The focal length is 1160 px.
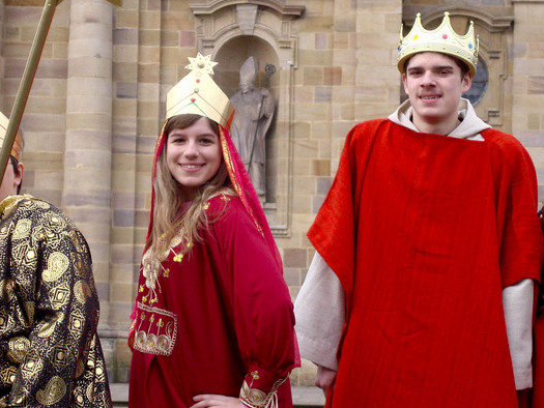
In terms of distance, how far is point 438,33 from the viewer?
4.03 metres

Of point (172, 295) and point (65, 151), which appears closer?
point (172, 295)

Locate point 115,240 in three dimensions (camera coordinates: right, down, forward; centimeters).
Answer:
(-180, 42, 1329)

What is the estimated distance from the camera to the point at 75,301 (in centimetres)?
383

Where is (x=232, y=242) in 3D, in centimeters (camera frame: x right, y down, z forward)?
(-13, 13, 380)

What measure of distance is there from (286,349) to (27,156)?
10115 millimetres

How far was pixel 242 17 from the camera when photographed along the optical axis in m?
13.5

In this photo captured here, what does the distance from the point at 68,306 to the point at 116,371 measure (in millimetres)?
9272

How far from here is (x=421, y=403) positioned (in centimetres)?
394

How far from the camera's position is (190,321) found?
3.82 metres

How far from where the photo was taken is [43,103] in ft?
43.8

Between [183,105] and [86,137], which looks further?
[86,137]

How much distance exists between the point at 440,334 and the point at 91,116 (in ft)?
31.4

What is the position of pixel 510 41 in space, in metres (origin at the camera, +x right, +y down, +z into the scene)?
(2.92, -1.98, 14.21)

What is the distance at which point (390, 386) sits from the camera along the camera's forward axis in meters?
3.97

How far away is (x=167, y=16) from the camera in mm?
13632

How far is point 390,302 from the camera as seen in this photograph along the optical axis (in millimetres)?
3990

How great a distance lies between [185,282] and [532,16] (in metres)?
11.1

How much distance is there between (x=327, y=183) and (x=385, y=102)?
1155 mm

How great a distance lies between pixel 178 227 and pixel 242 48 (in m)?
10.1

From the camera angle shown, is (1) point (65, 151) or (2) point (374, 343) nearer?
(2) point (374, 343)
